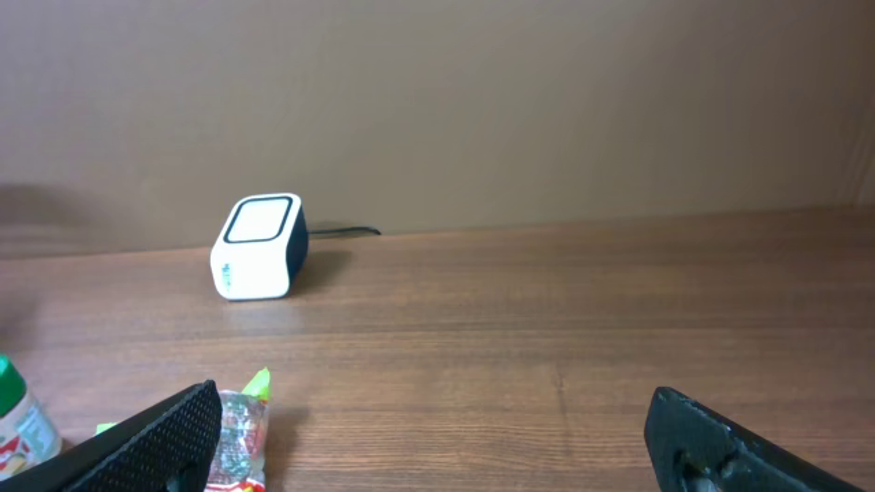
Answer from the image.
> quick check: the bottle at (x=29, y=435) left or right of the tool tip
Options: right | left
left
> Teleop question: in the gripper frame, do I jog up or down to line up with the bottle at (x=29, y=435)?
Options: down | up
down
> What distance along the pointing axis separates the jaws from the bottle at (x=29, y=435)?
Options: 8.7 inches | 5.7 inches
5.7 inches
